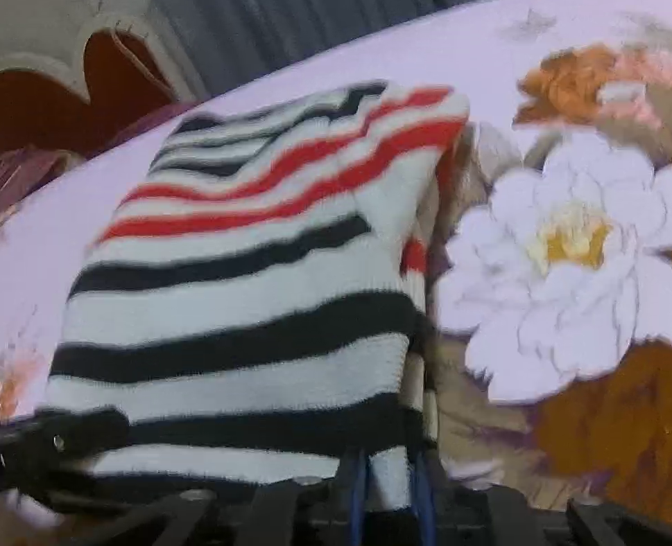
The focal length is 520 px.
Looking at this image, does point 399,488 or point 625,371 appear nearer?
point 399,488

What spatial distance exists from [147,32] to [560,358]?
1.778 metres

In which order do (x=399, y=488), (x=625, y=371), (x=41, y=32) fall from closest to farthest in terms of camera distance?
(x=399, y=488) < (x=625, y=371) < (x=41, y=32)

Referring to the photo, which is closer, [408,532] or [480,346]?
[408,532]

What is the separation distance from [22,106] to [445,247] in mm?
2149

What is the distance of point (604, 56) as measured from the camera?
30.5cm

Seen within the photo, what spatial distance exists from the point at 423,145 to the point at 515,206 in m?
0.053

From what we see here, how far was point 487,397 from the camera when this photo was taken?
16.9cm

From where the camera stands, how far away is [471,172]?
0.891 ft

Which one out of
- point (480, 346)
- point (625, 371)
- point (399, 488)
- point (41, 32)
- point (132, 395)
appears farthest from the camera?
point (41, 32)

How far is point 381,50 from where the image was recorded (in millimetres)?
465

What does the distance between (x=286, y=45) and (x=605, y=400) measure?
1.566 meters

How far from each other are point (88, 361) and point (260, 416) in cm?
10.6

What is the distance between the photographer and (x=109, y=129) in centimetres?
179.4

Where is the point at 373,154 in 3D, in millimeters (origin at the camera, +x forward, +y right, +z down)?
(244, 17, -57)

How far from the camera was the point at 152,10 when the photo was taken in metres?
1.504

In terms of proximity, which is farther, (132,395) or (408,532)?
(132,395)

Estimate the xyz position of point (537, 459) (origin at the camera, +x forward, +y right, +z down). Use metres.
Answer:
(0.146, 0.063, 0.058)

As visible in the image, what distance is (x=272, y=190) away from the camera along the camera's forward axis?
0.268 meters

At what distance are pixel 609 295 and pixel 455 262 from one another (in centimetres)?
7.3

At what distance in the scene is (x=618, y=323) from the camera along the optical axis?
16.6 cm

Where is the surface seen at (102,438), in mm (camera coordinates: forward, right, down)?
(191, -99, 65)

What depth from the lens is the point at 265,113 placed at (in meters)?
0.354
